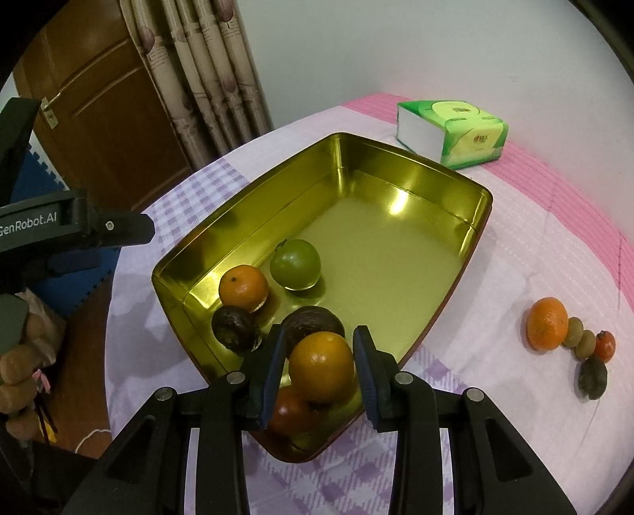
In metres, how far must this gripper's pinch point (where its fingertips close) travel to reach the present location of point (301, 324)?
0.02

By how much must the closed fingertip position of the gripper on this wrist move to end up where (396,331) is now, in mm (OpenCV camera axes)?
(54, 7, 32)

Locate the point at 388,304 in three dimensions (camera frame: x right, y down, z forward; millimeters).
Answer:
(51, 27, 173)

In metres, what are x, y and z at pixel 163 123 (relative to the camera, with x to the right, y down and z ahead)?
(-0.698, -0.657, 0.791)

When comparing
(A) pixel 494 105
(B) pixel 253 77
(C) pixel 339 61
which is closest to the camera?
(A) pixel 494 105

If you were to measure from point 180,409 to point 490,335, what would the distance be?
0.19 m

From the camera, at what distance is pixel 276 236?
0.23 meters

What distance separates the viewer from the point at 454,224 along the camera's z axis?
0.20 meters

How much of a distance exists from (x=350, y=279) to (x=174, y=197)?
28.8cm

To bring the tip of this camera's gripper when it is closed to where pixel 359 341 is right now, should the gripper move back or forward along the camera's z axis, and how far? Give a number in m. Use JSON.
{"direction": "back", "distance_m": 0.025}

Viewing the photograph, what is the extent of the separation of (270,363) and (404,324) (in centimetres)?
11.0

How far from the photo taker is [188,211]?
27.7 cm

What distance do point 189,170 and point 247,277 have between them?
1203mm

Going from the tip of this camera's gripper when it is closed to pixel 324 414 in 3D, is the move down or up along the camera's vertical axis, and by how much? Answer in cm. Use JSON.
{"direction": "down", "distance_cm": 5.5}

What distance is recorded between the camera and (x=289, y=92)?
73.1 centimetres

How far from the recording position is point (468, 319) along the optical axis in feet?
0.51

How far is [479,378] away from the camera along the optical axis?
130mm

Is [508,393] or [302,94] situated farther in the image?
[302,94]

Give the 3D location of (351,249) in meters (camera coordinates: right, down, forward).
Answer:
(0.028, -0.016, 0.205)

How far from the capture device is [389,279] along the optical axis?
184 millimetres

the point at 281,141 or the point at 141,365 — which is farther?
the point at 281,141

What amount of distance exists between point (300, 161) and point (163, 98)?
92.3 centimetres

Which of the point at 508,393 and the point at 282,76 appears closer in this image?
the point at 508,393

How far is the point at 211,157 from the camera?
0.95 meters

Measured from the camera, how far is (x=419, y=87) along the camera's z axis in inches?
14.59

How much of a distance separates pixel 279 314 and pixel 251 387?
0.356 ft

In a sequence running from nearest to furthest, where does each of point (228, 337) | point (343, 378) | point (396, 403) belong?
point (396, 403) < point (343, 378) < point (228, 337)
